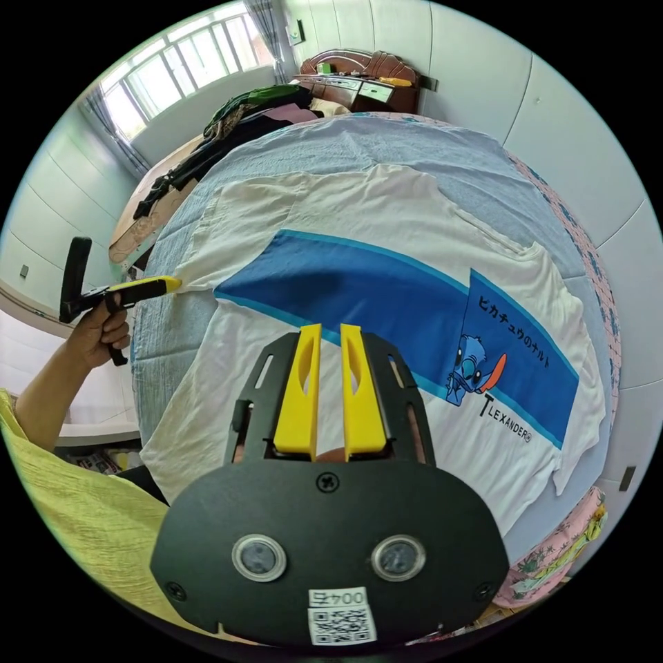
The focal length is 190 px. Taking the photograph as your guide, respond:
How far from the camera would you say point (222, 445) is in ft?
0.629

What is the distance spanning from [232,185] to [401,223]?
34.8 cm

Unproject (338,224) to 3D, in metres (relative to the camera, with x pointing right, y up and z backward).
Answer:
(0.011, 0.155, -0.237)

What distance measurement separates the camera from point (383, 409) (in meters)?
0.070

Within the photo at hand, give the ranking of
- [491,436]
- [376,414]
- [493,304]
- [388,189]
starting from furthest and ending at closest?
[388,189]
[493,304]
[491,436]
[376,414]

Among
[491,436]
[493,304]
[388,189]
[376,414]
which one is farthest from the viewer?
[388,189]

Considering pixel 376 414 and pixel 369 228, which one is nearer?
pixel 376 414

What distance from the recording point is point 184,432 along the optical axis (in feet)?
0.648

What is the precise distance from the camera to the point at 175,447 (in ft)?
0.638

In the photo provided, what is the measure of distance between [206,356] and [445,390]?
0.928 ft

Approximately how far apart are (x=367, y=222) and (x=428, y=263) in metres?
0.099

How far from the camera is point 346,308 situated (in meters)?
0.211

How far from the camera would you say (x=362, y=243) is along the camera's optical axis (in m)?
0.227

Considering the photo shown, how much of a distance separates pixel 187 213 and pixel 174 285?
0.215m

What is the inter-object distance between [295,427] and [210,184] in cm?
53.7

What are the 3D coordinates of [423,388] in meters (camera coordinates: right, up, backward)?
(0.096, -0.052, -0.184)

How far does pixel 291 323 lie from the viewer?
214mm

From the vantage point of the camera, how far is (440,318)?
0.198 meters

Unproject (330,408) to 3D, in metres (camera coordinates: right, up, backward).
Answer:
(0.000, -0.072, -0.191)

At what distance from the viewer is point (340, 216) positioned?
0.788 ft

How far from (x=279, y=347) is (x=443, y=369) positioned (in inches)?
6.87

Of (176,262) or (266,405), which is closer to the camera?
(266,405)

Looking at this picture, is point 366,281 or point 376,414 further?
point 366,281
